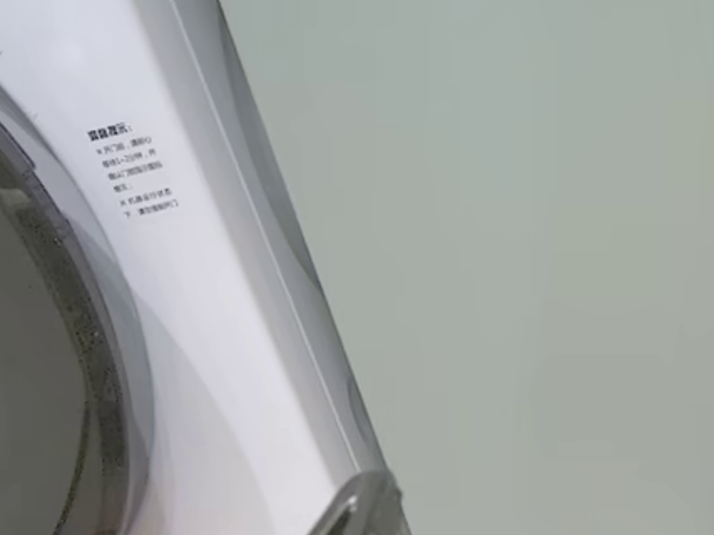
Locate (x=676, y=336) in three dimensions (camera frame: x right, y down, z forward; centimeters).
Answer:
(19.8, 4.0, 49.0)

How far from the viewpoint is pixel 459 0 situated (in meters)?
0.450

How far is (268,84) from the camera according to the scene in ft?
1.561

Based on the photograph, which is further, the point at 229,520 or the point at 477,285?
the point at 229,520

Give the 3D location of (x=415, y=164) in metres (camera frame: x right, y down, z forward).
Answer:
(0.034, -0.056, 0.479)

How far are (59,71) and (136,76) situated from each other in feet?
0.121

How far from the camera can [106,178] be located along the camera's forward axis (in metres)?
0.487

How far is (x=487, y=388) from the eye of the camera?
0.515 meters

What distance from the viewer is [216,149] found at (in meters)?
0.486

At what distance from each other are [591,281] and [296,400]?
0.194 metres

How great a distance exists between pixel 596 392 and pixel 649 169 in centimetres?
14.4

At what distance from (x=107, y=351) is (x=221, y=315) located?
0.063m

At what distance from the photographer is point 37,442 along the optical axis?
0.511 m

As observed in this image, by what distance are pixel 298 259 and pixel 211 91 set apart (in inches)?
3.98

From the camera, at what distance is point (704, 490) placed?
1.718 ft

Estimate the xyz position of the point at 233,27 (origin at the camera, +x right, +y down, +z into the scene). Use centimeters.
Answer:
(-5.8, -11.8, 47.0)

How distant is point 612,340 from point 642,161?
0.110 m

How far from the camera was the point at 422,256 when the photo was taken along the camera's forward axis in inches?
19.44

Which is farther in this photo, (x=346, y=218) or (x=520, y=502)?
(x=520, y=502)

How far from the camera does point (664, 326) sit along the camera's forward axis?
19.25 inches

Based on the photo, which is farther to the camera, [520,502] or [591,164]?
[520,502]
